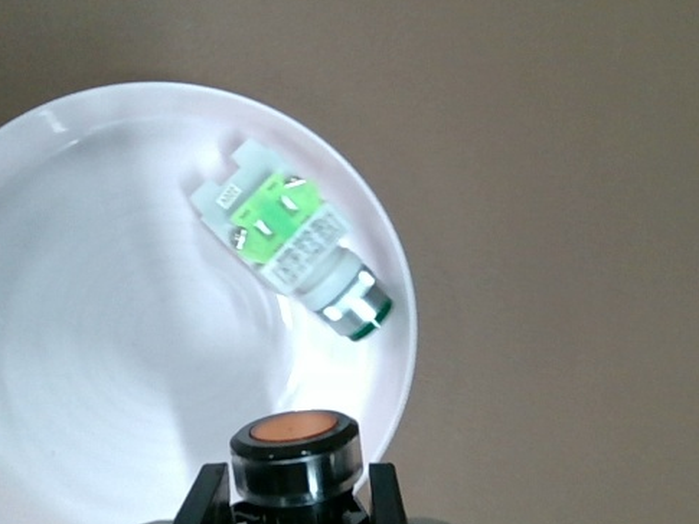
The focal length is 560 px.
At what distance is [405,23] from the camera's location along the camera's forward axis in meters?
0.24

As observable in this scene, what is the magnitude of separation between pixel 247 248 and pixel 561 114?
6.24 inches

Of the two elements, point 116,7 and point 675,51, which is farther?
point 675,51

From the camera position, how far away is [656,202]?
0.901ft

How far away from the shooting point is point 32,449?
7.89 inches

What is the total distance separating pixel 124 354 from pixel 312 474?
0.11 m

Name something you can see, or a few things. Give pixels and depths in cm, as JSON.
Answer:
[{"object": "pink plate", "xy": [28, 376], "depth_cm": 20.0}, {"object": "orange switch", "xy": [293, 449], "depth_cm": 13.2}]

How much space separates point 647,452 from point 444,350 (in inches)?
5.05

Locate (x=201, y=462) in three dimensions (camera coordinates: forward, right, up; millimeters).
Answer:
(218, -60, -81)

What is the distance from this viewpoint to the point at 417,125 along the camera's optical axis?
0.788 feet

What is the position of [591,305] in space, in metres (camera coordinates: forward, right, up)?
(0.268, 0.115, -0.021)

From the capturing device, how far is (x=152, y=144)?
205 millimetres

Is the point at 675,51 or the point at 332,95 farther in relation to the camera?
the point at 675,51

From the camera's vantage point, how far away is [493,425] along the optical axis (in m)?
0.26

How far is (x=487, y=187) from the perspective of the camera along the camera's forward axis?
0.25 metres

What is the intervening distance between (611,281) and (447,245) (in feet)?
0.29

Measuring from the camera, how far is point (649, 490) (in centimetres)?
28.3

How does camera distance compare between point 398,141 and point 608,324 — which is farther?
point 608,324
